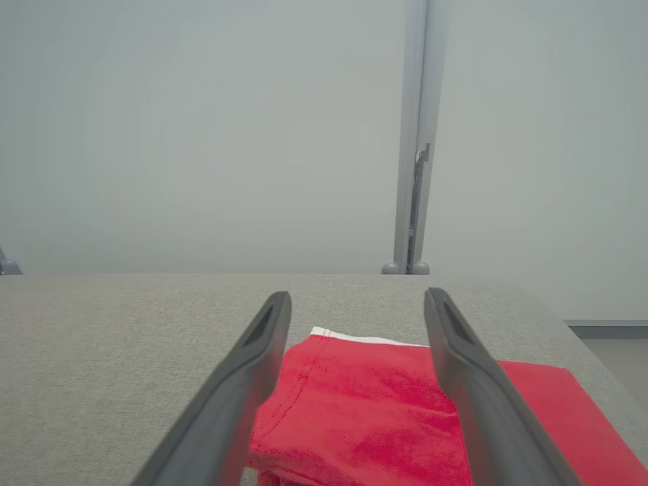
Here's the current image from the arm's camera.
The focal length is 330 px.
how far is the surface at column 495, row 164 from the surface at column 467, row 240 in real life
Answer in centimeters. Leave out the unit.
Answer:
17.2
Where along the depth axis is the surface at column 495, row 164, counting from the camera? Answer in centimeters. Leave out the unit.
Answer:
66.3
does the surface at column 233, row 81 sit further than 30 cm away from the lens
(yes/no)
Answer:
Yes
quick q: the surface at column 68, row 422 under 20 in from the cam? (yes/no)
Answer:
Yes
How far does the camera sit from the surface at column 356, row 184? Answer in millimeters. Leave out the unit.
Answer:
706
